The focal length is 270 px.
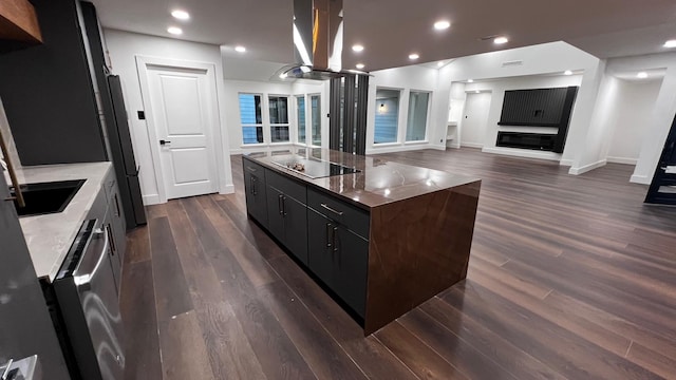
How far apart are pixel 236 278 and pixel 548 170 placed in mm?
7937

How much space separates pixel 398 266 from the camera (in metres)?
1.78

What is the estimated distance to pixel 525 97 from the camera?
29.5 ft

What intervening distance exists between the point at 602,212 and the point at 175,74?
649cm

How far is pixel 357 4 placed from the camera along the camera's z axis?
272cm

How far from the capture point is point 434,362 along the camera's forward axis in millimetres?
1567

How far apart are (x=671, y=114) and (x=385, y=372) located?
24.4ft

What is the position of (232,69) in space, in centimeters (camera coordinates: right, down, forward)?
(-276, -317, 716)

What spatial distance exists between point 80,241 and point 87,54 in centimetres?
217

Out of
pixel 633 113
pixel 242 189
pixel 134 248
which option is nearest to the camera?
pixel 134 248

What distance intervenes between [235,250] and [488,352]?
228 centimetres

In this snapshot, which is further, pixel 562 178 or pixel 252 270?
pixel 562 178

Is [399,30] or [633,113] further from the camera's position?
[633,113]

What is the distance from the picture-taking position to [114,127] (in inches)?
116

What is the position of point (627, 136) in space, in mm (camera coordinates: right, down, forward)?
(8117, -1493, 7648)

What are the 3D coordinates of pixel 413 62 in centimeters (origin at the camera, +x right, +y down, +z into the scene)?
(156, -263, 565)

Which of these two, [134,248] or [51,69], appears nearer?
[51,69]

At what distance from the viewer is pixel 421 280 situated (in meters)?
1.97

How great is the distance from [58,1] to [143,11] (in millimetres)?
726

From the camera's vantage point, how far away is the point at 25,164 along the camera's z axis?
2348 mm

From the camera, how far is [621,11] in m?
2.75

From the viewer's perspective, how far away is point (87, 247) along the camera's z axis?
3.85 ft

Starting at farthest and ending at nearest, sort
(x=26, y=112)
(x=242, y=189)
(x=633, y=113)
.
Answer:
1. (x=633, y=113)
2. (x=242, y=189)
3. (x=26, y=112)
